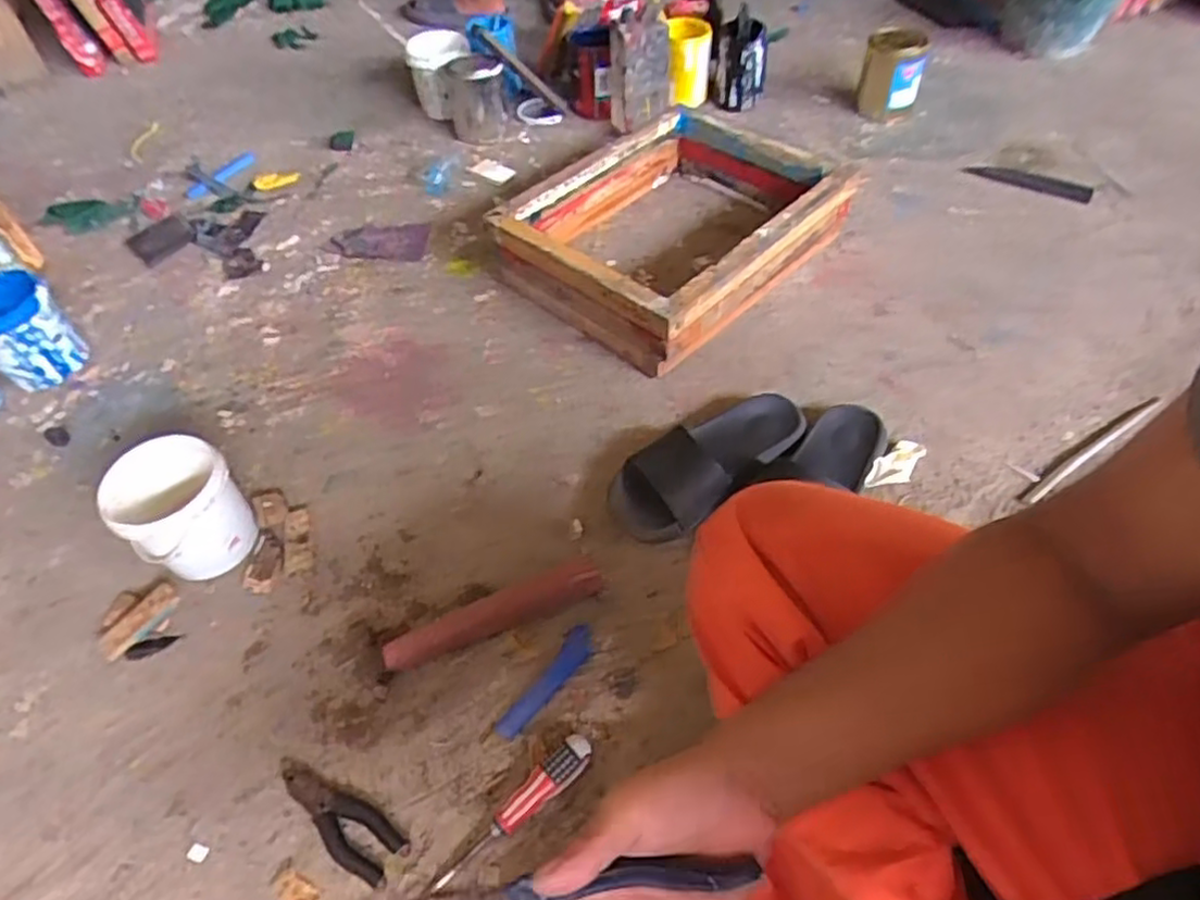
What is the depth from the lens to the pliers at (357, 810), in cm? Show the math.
Edges: (281, 761), (407, 850)
Actual span parallel to the image plane ≈ 14.2 cm
Span in pixels = √((407 - 281)² + (850 - 761)²) = 154 px
Focal length ≈ 730 px
Distance = focal length × actual span / span in pixels = 730 × 14.2 / 154 = 67.3 cm
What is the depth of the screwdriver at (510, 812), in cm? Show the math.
Edges: (428, 891), (589, 741)
Actual span parallel to the image plane ≈ 19.8 cm
Span in pixels = √((589 - 428)² + (891 - 741)²) = 220 px
Distance = focal length × actual span / span in pixels = 730 × 19.8 / 220 = 65.7 cm
